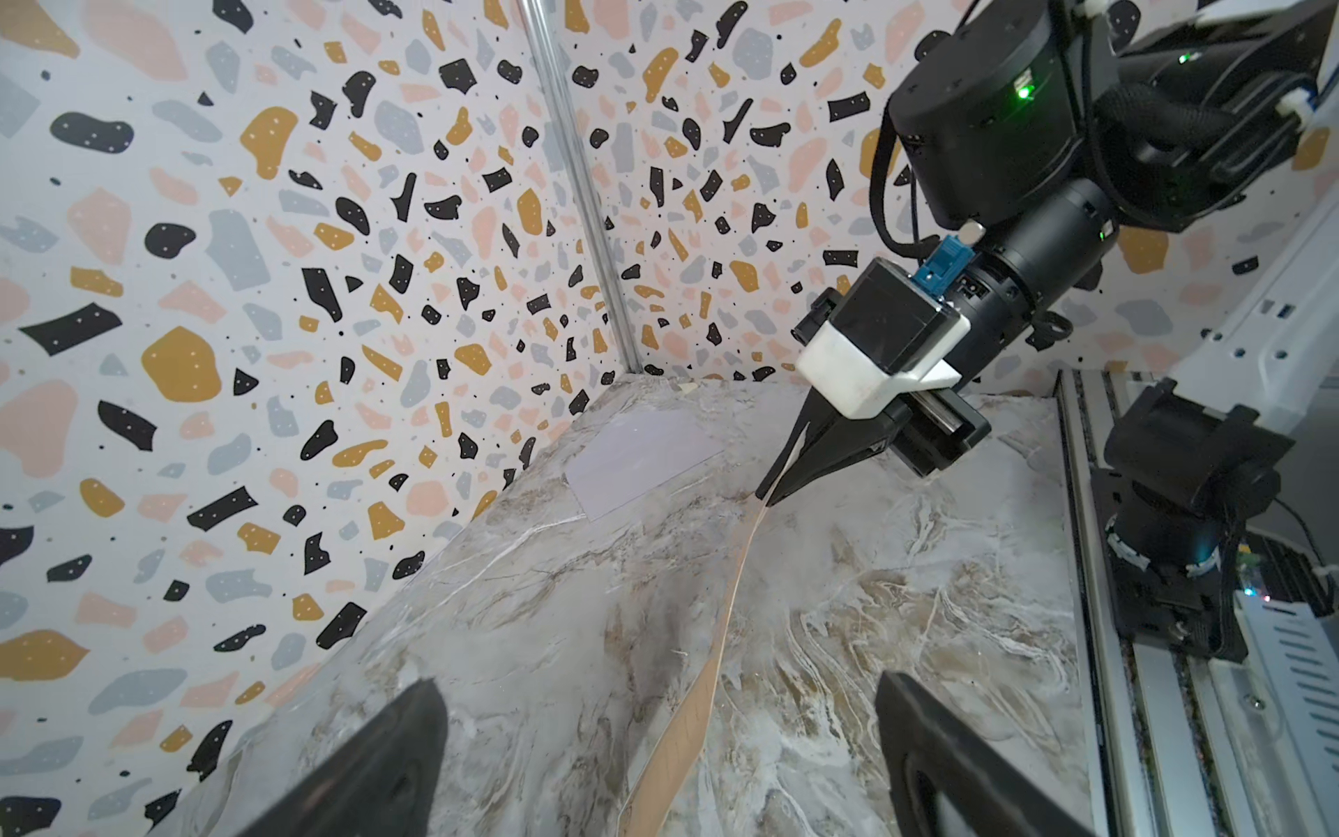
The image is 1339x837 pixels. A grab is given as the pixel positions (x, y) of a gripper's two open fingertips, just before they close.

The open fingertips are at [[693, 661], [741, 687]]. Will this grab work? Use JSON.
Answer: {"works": true}

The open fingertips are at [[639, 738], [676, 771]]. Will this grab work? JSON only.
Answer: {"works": false, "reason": "off_balance"}

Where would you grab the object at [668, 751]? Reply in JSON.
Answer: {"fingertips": [[693, 668], [729, 697]]}

